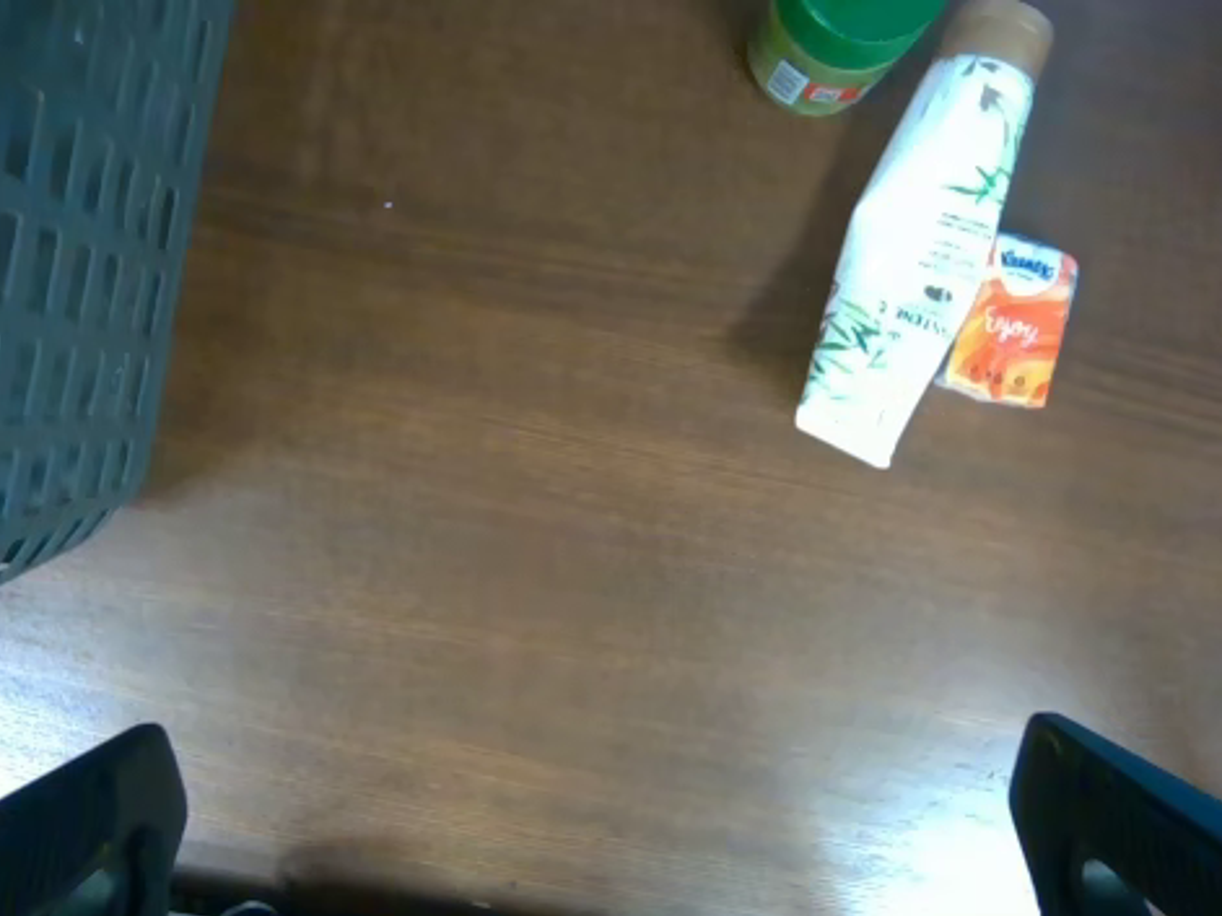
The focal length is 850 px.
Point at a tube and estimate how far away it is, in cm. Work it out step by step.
Position in the image: (917, 255)
Edges: (862, 199), (989, 250)
Size in pixels = √((989 − 862)² + (250 − 199)²) = 137 px
Physical size ≈ 6.3 cm
Depth = focal length × physical size / size in pixels = 850 × 6.3 / 137 = 39.1 cm
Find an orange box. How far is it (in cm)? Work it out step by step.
Position in the image: (1002, 359)
Edges: (988, 399), (1044, 246)
Size in pixels = √((1044 − 988)² + (399 − 246)²) = 163 px
Physical size ≈ 7.8 cm
Depth = focal length × physical size / size in pixels = 850 × 7.8 / 163 = 40.7 cm
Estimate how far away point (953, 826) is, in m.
0.44
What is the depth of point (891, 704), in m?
0.43
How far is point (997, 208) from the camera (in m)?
0.38
